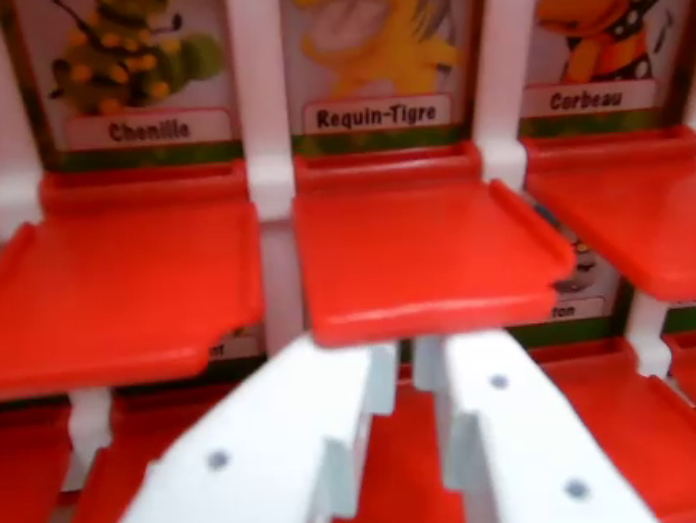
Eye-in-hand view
Camera distance of the Requin-Tigre card at pixel column 385, row 17, in metres? Number only.
Answer: 0.073
Camera distance of the Corbeau card at pixel column 616, row 15, in metres? Number only.
Answer: 0.077
Camera distance of the Chenille card at pixel column 126, row 40, in metres? Number only.
Answer: 0.070
Camera distance of the surface at column 258, row 343, in metres? Number only.
Answer: 0.097
